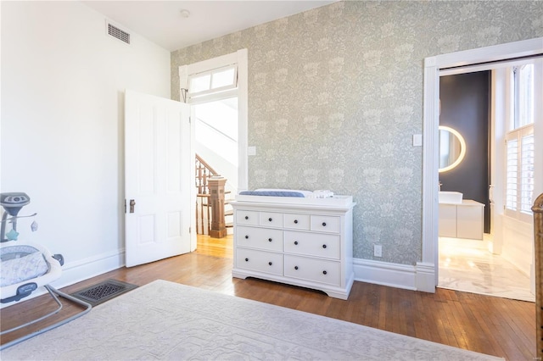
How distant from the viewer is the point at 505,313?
2041 millimetres

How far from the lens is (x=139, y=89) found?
3.45 metres

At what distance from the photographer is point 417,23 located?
8.12ft

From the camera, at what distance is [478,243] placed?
161 inches

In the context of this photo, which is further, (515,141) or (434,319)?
(515,141)

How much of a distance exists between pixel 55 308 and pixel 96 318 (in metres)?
0.50

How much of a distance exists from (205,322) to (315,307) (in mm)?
899

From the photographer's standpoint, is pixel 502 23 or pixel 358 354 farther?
pixel 502 23

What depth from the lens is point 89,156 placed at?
2879mm

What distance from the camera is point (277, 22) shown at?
10.2 ft

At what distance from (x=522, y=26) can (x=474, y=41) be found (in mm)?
330

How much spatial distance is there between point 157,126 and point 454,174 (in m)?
5.12

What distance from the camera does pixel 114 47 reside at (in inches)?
123

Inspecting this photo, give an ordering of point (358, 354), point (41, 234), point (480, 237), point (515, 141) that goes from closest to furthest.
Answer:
point (358, 354) < point (41, 234) < point (515, 141) < point (480, 237)

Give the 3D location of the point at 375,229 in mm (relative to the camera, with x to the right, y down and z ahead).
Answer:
(1090, 512, 2676)

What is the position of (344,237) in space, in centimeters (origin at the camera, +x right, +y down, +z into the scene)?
(66, 52, 232)

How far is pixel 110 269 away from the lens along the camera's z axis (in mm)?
3061

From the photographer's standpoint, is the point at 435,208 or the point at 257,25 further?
the point at 257,25

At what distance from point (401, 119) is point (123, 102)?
327 centimetres

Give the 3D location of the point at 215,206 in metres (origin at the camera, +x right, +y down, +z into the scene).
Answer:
(-1.03, 0.48, 4.71)

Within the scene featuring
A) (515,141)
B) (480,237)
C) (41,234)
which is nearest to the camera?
(41,234)

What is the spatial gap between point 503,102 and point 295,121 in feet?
10.0

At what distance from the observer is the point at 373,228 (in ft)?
8.80
